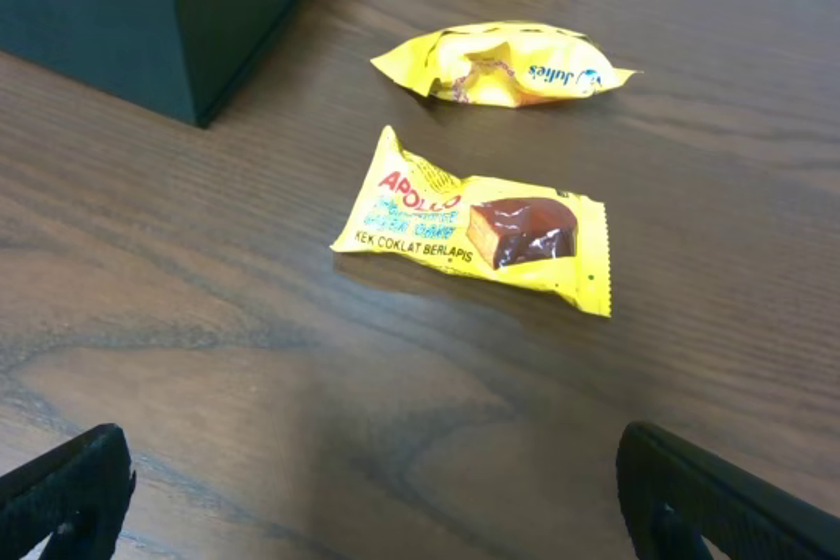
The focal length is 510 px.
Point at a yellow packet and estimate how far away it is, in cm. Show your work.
Location: (517, 234)
Endpoints: (362, 188), (606, 248)
Apparent size = √((606 − 362)² + (248 − 188)²) = 251 px
Actual size ≈ 10.2 cm
Depth = focal length × actual size / apparent size = 510 × 10.2 / 251 = 20.7 cm
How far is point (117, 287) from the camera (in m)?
0.188
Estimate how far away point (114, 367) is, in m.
0.175
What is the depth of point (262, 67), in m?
0.252
